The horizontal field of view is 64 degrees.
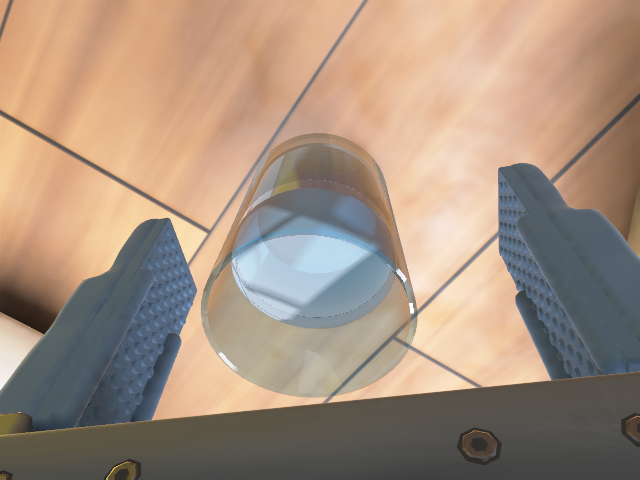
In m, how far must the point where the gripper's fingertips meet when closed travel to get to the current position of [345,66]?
0.098

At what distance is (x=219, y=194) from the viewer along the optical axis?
253 millimetres

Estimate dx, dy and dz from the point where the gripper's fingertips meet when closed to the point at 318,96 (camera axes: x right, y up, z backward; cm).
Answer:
(-0.5, 6.2, -7.2)

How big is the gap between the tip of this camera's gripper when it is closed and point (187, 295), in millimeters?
49

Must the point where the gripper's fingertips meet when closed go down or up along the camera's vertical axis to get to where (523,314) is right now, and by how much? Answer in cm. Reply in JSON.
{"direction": "down", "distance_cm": 2.0}

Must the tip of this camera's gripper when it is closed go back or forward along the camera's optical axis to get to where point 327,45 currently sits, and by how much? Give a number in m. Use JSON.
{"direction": "forward", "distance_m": 0.061}

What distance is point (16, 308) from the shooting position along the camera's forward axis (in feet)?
0.969

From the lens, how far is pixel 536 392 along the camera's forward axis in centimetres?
6.2

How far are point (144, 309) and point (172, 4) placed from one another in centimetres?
14.1

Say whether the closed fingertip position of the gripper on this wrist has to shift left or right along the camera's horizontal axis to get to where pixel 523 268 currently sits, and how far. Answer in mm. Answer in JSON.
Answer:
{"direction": "right", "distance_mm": 47}

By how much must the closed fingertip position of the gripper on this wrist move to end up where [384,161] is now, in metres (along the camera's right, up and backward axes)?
(0.026, 0.035, -0.087)

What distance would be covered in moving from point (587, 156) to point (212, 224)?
0.183 metres

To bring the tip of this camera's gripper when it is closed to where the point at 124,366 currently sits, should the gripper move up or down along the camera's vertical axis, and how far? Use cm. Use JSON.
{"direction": "down", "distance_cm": 3.1}

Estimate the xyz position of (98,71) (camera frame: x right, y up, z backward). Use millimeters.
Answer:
(-97, 74, -224)

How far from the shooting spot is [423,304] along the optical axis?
28.3 cm

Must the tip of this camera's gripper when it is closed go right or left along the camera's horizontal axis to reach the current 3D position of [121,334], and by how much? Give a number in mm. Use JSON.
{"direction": "left", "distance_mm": 48}

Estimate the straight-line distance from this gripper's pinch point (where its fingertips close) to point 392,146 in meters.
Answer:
0.097

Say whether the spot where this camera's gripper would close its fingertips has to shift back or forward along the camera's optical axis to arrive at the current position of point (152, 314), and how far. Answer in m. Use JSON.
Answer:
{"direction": "back", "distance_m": 0.021}

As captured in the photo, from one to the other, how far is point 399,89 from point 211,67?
0.082 meters

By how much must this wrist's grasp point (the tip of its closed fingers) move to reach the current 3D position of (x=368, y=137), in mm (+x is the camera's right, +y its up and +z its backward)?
(18, 45, -81)
